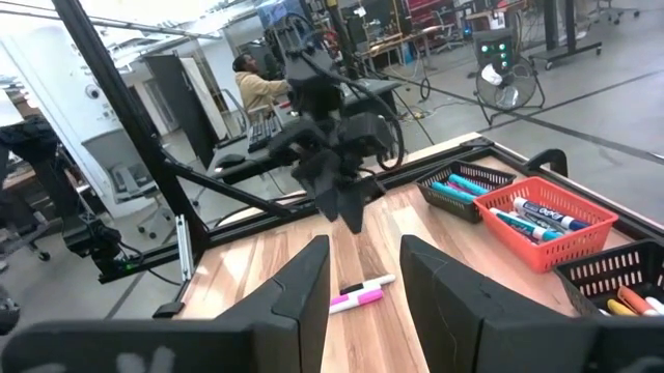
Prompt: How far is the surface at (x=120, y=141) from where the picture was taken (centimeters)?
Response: About 300.1 centimeters.

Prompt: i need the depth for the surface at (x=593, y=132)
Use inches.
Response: That's 98.3 inches.

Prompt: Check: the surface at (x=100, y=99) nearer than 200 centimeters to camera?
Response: No.

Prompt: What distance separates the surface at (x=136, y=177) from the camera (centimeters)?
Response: Looks like 312.7 centimeters.

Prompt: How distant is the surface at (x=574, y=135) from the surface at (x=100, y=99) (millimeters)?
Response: 4538 millimeters

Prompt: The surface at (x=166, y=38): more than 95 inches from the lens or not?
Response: Yes.

